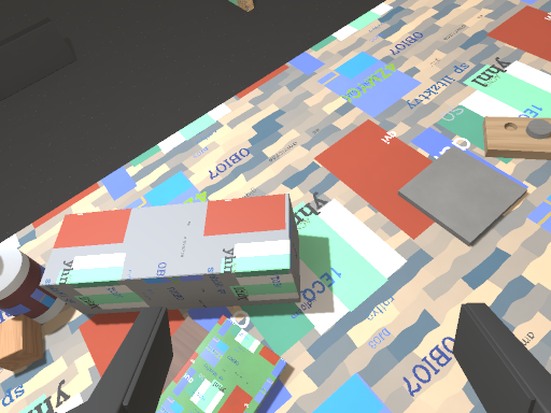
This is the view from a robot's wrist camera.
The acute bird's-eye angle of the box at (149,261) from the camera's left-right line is 0°.
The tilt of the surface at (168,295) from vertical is 0°.
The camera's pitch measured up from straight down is 36°.
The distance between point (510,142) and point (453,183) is 8.1 cm.
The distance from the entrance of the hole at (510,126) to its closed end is 0.6 cm.
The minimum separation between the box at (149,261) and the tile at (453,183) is 11.6 cm.
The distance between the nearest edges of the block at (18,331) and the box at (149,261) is 4.6 cm.
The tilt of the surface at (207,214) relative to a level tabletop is 0°.
